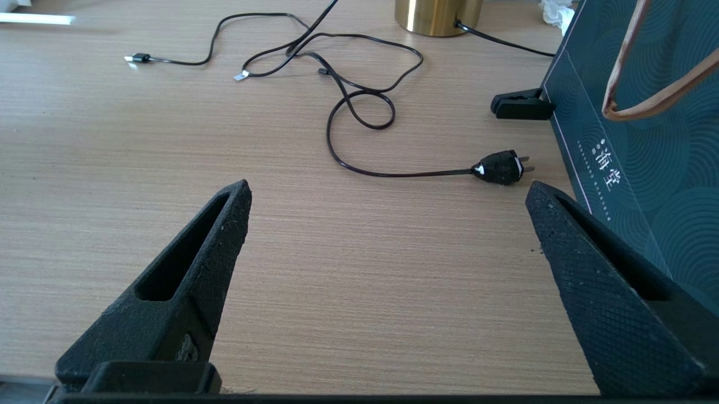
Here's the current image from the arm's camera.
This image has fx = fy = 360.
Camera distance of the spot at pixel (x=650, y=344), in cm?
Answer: Somewhere near 7.1cm.
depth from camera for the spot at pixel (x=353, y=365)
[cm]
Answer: It's about 25.4cm away.
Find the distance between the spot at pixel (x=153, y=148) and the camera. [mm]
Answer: I'd say 377mm.
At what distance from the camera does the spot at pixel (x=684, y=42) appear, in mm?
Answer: Maybe 226mm.
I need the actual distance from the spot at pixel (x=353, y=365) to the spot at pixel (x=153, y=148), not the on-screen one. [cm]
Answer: Just about 29.9cm.
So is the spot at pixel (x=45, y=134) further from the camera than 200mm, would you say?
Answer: yes
